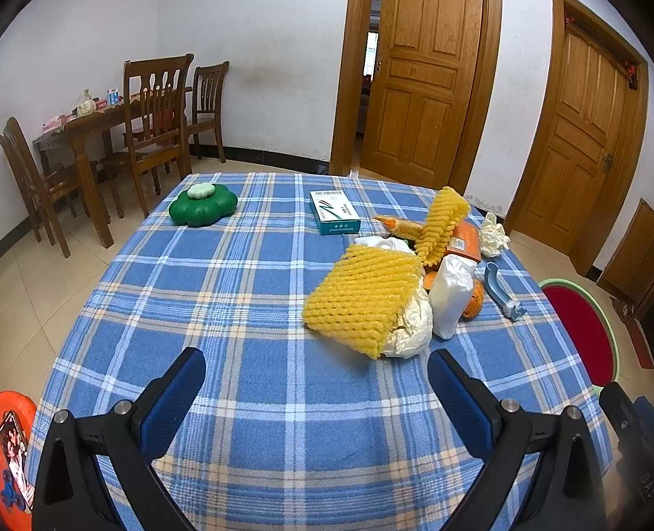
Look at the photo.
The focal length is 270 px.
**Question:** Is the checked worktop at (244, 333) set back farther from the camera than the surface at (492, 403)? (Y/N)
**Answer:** Y

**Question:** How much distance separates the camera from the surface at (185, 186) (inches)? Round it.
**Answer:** 16 in

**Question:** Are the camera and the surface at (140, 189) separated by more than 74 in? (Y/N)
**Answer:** N

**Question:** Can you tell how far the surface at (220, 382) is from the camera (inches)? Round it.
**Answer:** 7 in

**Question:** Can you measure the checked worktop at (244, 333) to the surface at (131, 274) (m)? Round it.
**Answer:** 0.16 m

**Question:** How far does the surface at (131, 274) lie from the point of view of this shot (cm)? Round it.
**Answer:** 23 cm

